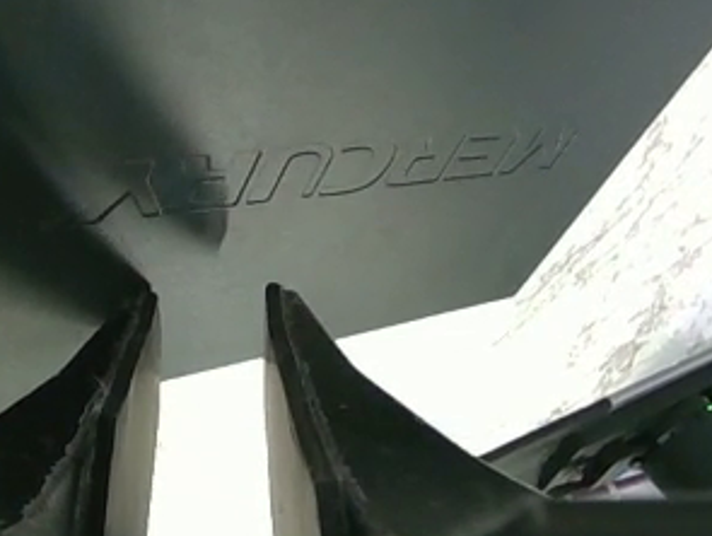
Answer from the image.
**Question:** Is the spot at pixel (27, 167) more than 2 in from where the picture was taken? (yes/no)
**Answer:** yes

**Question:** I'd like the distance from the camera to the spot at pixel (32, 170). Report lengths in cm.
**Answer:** 11.0 cm

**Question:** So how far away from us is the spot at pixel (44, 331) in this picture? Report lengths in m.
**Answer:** 0.136 m

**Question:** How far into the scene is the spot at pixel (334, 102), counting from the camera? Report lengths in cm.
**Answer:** 13.5 cm

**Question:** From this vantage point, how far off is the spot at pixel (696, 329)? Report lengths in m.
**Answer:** 0.491 m

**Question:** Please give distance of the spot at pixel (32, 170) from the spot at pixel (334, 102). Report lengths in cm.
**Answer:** 4.5 cm

